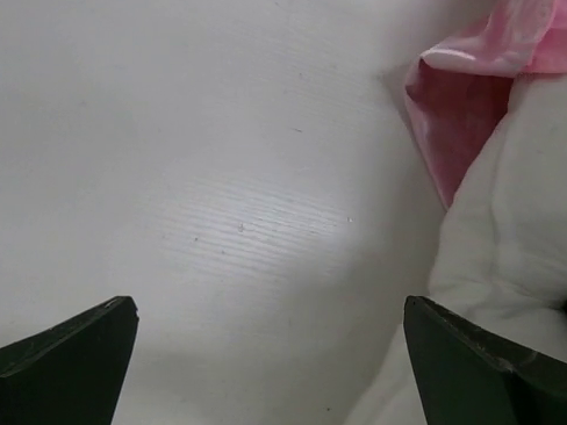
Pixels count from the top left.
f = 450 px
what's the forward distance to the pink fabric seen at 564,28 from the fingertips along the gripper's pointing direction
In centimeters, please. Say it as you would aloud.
twenty-two centimetres

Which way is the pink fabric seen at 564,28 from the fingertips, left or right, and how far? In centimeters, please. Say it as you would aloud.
nineteen centimetres to the right

